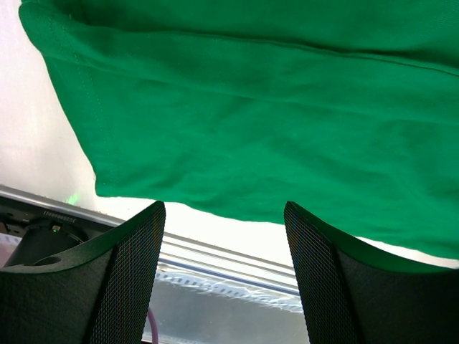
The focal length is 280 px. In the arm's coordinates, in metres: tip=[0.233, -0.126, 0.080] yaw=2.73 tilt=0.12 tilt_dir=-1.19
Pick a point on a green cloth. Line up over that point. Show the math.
Green cloth: pixel (272, 107)
Where the gripper would land: (232, 127)
Error right in the picture ≈ 0.026 m
Error up in the picture ≈ 0.018 m
Picture right, in the arm's axes = (cos(yaw), sin(yaw)) = (cos(2.73), sin(2.73)) = (-0.916, 0.400)
Picture up, in the arm's axes = (-sin(yaw), cos(yaw)) = (-0.400, -0.916)
Move = error right × picture right + error up × picture up = 0.026 × (-0.916, 0.400) + 0.018 × (-0.400, -0.916) = (-0.031, -0.006) m
Goal = tip + move = (0.233, -0.126) + (-0.031, -0.006) = (0.202, -0.132) m
Length of the move = √((-0.031)² + (-0.006)²) = 0.032 m
Lined up to begin with (within 0.02 m)? 0.032 ≥ 0.02, so no
